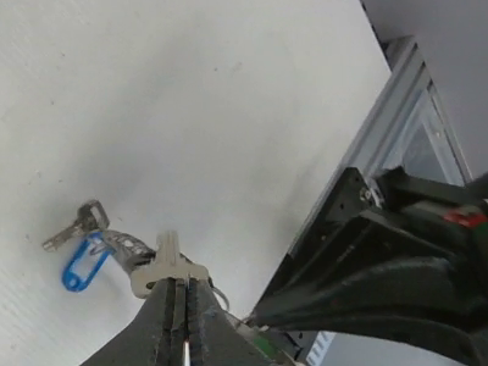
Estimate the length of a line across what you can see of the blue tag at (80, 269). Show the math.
True size ~ 4.2 cm
Edge pixels: (68, 290), (100, 240)
Apparent size = sqrt((100 - 68)**2 + (290 - 240)**2) = 59 px
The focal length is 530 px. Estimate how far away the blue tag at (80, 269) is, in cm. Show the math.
Distance from the camera = focal length * true size / apparent size = 530 * 4.2 / 59 = 37.7 cm
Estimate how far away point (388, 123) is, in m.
0.63
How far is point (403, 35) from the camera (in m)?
0.67
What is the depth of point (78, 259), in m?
0.37
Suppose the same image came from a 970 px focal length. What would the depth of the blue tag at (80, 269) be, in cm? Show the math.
Distance from the camera = focal length * true size / apparent size = 970 * 4.2 / 59 = 69.1 cm
